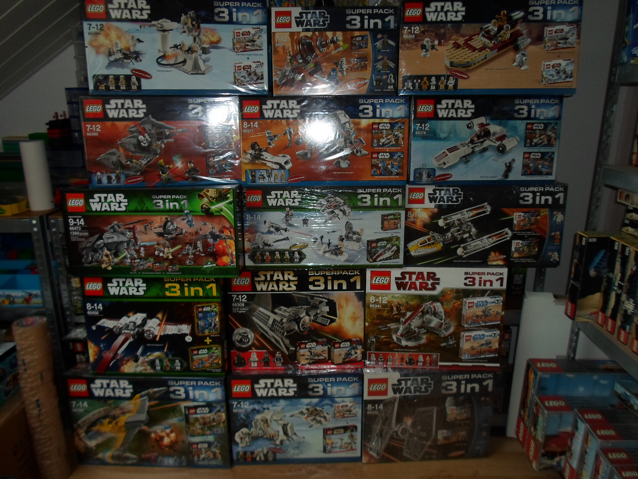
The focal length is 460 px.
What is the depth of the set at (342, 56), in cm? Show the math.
Edges: (271, 49), (397, 49)
Physical span ~ 40.1 cm
Apparent span = 397 - 271 = 126 px
Depth = focal length * physical span / apparent span = 460 * 40.1 / 126 = 146.4 cm
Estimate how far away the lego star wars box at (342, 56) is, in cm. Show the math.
Edges: (272, 49), (397, 49)
Physical span ~ 40.0 cm
Apparent span = 397 - 272 = 125 px
Depth = focal length * physical span / apparent span = 460 * 40.0 / 125 = 147.2 cm
